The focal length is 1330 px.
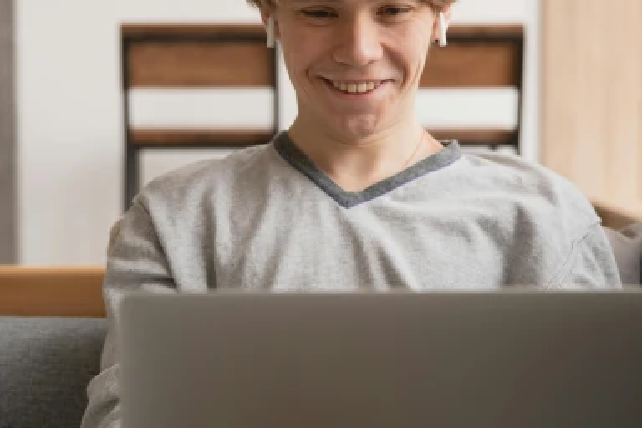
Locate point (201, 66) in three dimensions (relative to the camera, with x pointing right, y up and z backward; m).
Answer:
(-0.29, 0.36, -3.20)

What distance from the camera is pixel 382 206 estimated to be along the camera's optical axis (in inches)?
51.6

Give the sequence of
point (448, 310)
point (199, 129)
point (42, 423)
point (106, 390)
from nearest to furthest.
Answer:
point (448, 310), point (106, 390), point (42, 423), point (199, 129)

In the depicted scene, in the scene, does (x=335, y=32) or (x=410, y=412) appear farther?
(x=335, y=32)

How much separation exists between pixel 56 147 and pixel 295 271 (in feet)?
8.21

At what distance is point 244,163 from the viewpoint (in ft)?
4.52

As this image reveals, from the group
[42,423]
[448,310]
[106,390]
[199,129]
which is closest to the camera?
[448,310]

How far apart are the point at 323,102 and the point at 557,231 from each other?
0.87 feet

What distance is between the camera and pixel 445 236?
1314 mm

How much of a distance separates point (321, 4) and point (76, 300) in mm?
567

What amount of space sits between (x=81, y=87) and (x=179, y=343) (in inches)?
114

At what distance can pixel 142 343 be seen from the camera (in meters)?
0.84

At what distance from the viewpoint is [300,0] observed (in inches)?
51.3

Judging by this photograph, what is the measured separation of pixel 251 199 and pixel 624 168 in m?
2.72

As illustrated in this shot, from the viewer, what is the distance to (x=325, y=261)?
1.28 meters

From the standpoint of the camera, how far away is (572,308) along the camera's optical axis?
85 centimetres

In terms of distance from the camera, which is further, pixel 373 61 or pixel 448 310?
pixel 373 61

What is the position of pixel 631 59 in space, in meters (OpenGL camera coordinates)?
(0.88, 0.44, -3.82)

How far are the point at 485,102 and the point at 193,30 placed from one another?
3.15 ft

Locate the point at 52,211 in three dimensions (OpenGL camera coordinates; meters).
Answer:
(-0.75, 0.01, -3.67)

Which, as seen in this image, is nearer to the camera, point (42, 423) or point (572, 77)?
point (42, 423)

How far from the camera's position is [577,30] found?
3.78 meters

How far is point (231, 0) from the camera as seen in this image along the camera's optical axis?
11.9 ft
